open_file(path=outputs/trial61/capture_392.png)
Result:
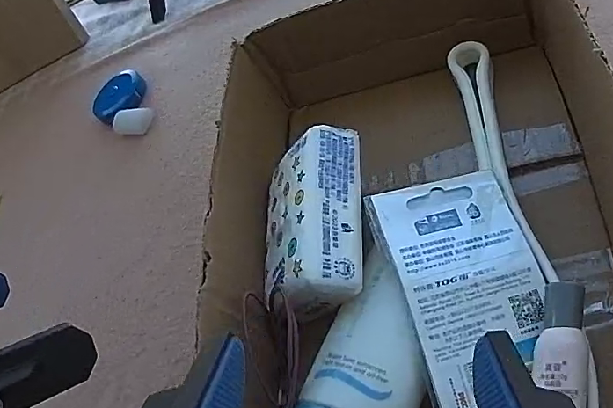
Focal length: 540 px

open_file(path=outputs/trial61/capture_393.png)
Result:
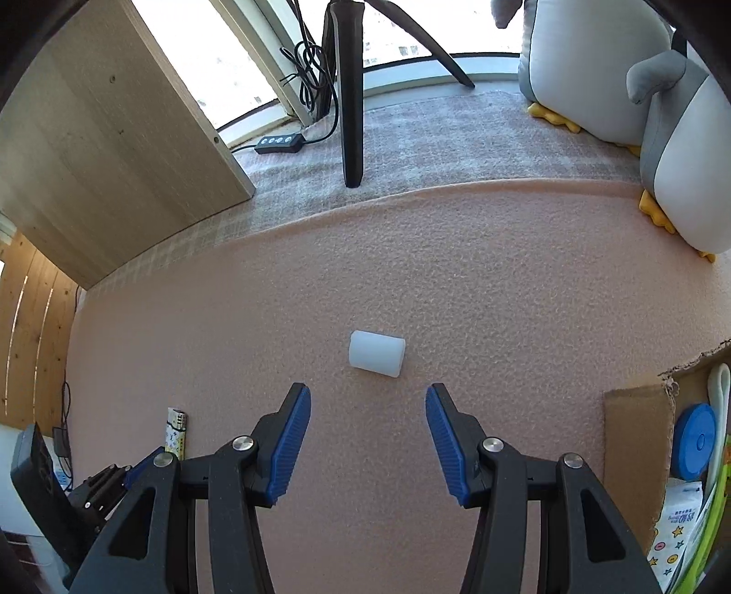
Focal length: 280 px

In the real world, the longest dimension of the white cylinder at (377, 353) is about 3 centimetres.
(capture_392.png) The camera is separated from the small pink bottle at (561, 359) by 17 centimetres.
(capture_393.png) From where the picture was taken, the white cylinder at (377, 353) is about 16 centimetres away.
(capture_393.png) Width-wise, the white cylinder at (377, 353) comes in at 2 centimetres.
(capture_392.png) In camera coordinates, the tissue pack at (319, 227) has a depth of 22 centimetres.
